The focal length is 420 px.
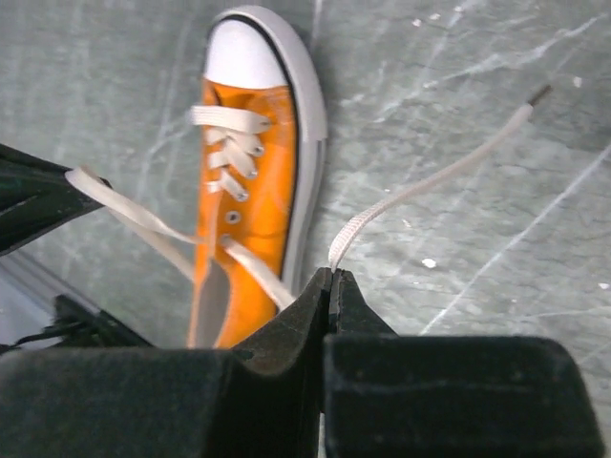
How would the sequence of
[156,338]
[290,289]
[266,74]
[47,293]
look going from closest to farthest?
[266,74] < [290,289] < [156,338] < [47,293]

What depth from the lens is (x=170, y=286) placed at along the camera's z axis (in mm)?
435

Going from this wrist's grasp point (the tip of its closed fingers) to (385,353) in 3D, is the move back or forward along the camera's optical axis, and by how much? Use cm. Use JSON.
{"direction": "back", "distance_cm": 11.6}

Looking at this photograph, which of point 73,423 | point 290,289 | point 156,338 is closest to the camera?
point 73,423

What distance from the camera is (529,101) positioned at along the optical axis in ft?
0.68

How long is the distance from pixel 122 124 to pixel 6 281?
0.41m

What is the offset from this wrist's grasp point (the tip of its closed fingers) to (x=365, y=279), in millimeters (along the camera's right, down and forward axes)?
(32, 18, 146)

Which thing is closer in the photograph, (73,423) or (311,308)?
(73,423)

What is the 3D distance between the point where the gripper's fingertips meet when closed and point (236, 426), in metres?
0.11

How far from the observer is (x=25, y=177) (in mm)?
257

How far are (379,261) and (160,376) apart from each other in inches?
10.18

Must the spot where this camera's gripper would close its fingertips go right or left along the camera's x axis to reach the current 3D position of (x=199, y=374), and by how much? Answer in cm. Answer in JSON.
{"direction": "left", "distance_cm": 2.0}

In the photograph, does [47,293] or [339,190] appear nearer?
[339,190]

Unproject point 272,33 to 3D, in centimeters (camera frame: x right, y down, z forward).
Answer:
(-1.9, -11.6, 24.9)

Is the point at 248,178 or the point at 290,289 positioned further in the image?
the point at 290,289

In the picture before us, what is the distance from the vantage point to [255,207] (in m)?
0.28

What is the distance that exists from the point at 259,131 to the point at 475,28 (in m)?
0.14

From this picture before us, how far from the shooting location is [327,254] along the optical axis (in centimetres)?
30.9

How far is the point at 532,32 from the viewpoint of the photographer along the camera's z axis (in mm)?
198

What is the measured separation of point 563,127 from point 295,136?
0.504 feet

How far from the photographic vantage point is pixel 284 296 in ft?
0.99

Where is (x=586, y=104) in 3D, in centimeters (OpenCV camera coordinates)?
(14.0, -6.2, 19.1)

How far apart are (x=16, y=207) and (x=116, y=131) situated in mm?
179

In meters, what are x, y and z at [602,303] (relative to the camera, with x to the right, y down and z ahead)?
(0.162, 0.041, 0.207)

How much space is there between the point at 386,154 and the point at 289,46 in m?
0.09

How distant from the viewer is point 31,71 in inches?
19.15

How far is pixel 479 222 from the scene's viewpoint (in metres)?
0.24
